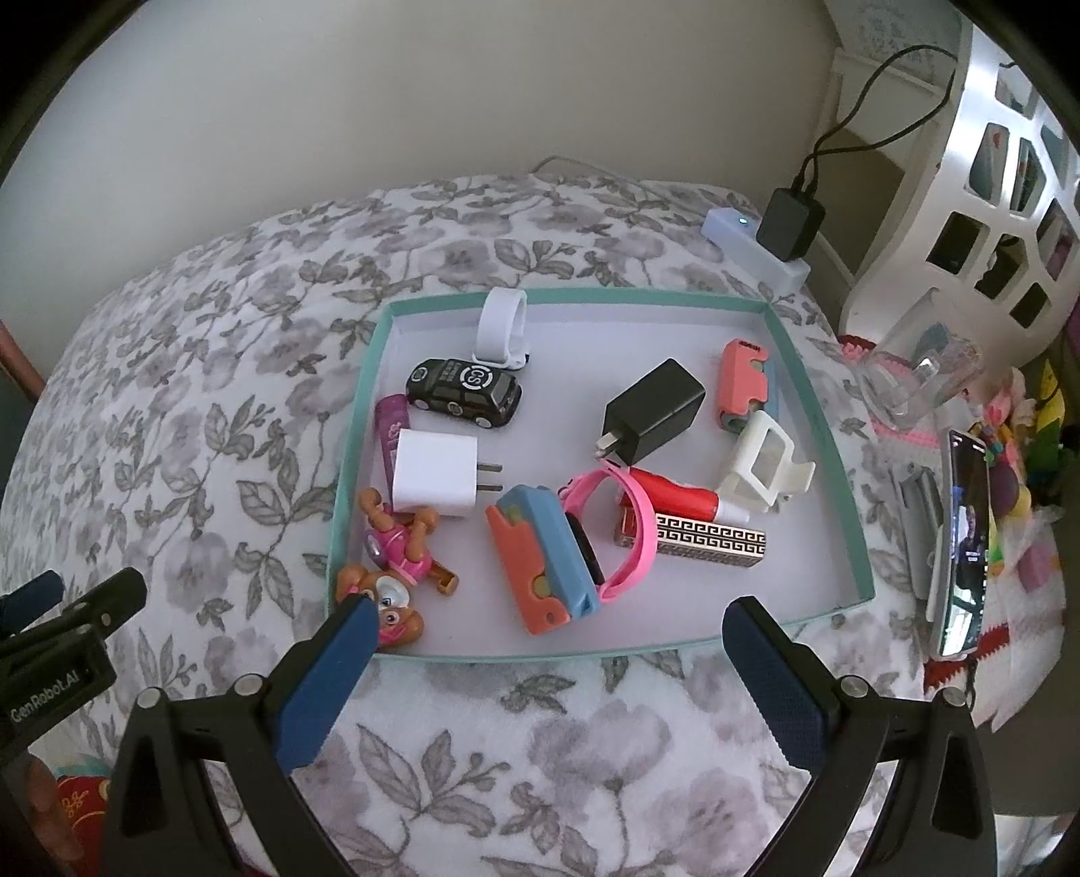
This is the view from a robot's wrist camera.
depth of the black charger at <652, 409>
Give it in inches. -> Estimated at 8.2 in.
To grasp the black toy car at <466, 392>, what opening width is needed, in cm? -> Probably around 3.4 cm.
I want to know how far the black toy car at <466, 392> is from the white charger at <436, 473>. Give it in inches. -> The distance is about 2.2 in.
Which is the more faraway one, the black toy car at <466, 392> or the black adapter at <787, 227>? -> That would be the black adapter.
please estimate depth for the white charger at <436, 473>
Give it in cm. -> Estimated at 20.0 cm.
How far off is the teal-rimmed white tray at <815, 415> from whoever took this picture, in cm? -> It's about 23.3 cm away.
